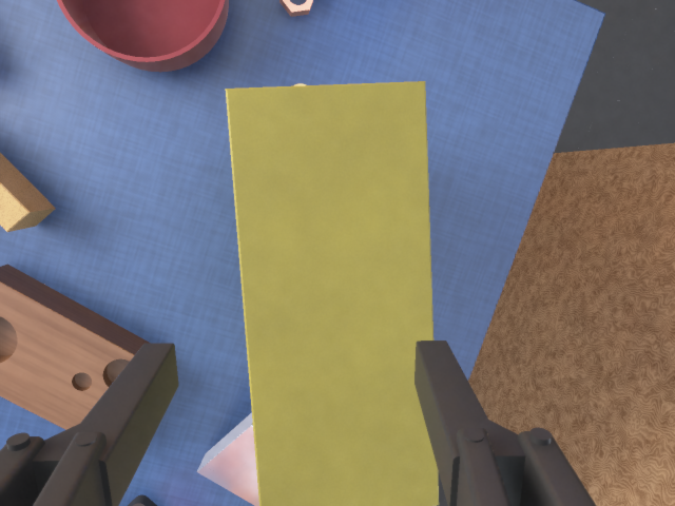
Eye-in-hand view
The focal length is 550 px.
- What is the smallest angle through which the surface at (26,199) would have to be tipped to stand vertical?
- 0 degrees.
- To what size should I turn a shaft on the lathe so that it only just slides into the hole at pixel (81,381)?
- 1.5 cm.
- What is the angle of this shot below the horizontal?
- 79 degrees.
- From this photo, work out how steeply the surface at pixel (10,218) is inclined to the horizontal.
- 1 degree.
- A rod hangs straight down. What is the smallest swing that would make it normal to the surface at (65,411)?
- 0 degrees.
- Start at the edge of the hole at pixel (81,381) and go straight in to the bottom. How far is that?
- 0.7 cm.
